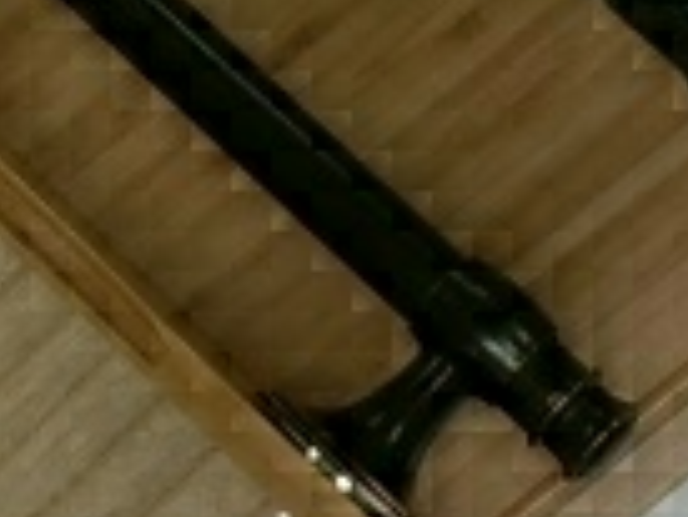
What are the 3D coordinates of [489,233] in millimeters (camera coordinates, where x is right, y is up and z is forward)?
(41, 7, 440)

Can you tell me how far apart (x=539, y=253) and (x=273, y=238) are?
0.253ft

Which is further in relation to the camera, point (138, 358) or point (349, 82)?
point (349, 82)

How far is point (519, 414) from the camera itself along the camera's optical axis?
36.8cm

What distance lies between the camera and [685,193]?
1.420ft

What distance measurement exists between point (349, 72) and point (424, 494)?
12.4 centimetres

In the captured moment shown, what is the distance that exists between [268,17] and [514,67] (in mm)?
73

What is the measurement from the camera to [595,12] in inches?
17.55

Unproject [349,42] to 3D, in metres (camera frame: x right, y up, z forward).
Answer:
(0.002, 0.062, 0.455)

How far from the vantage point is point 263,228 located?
45.2cm

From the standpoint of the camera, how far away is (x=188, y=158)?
0.459 m

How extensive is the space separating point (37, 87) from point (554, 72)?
0.152 meters

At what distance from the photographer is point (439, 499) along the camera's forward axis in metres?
0.427

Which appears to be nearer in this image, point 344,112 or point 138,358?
point 138,358

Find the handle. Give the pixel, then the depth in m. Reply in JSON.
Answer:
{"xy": [203, 67], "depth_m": 0.396}

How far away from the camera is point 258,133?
0.391 meters

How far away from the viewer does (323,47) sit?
17.95 inches
